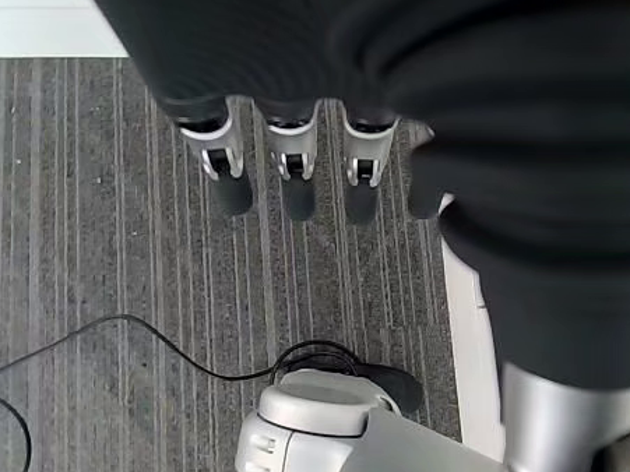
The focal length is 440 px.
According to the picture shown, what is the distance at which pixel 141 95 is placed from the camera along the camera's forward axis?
0.762 m

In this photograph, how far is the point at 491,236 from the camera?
0.204 feet

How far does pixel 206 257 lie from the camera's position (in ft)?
2.267

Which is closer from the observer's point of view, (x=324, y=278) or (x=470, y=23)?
(x=470, y=23)

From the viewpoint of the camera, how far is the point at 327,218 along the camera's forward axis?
700 mm

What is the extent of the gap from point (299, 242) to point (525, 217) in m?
0.638

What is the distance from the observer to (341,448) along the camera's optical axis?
23.4 cm

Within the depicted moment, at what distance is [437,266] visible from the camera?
67.1cm

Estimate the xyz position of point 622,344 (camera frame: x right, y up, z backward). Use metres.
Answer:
(0.046, -0.016, -0.059)

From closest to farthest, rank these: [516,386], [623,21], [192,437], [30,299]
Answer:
1. [623,21]
2. [516,386]
3. [192,437]
4. [30,299]

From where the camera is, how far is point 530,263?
58 mm

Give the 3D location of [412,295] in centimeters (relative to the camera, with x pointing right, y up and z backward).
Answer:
(15.2, -9.2, -66.0)

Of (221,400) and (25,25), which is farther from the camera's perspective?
(25,25)

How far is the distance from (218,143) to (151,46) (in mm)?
77

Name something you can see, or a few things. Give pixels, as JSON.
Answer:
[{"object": "floor", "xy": [78, 247]}]

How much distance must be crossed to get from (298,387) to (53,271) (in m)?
0.556

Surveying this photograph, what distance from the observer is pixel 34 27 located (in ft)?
2.344

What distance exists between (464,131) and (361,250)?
628 mm
